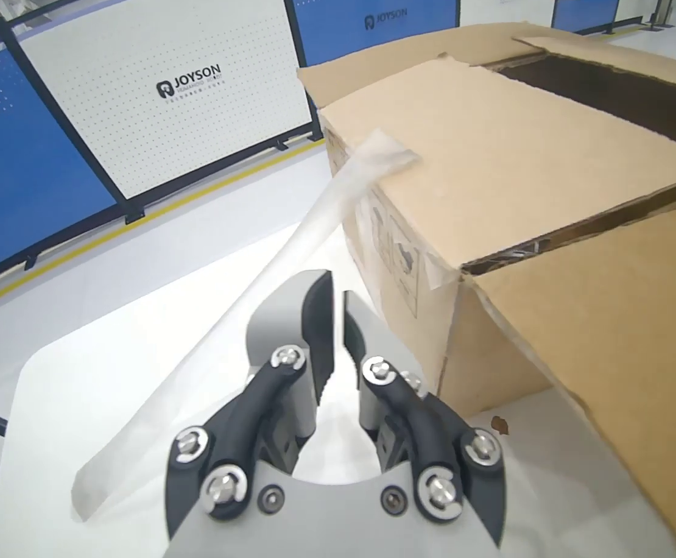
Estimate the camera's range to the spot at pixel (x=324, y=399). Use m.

0.24 m

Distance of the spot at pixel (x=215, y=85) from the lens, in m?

1.85 m

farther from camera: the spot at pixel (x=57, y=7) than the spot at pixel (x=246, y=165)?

no

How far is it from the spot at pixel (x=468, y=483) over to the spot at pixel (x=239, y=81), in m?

2.38 m

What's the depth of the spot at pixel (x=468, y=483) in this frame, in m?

0.06 m

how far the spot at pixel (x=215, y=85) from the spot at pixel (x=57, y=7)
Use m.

0.83 m

